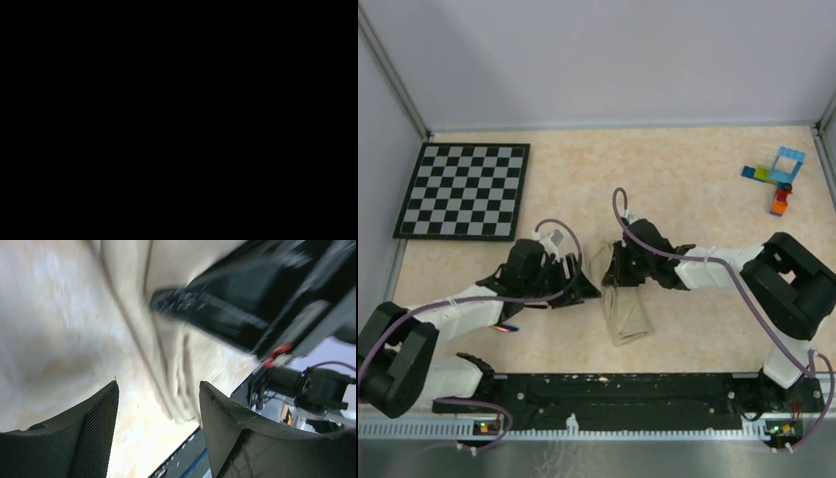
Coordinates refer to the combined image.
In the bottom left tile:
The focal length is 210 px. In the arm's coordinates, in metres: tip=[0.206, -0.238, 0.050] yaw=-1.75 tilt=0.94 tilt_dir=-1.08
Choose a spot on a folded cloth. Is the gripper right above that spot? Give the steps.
Folded cloth: at (178, 354)
Going straight down, the gripper lands at: (124, 371)
Gap right in the image ≈ 0.055 m
Gap up in the image ≈ 0.005 m
Image right, in the arm's axes = (cos(yaw), sin(yaw)) = (cos(-1.75), sin(-1.75)) = (-0.178, -0.984)
Image up, in the arm's axes = (-sin(yaw), cos(yaw)) = (0.984, -0.178)
Move = gap right · image right + gap up · image up = 0.055 · (-0.178, -0.984) + 0.005 · (0.984, -0.178) = (-0.005, -0.055) m
Goal = tip + move = (0.206, -0.238) + (-0.005, -0.055) = (0.201, -0.293) m
Distance to move = √((-0.005)² + (-0.055)²) = 0.055 m
Lined up (within 0.02 m)? 0.055 ≥ 0.02, so no
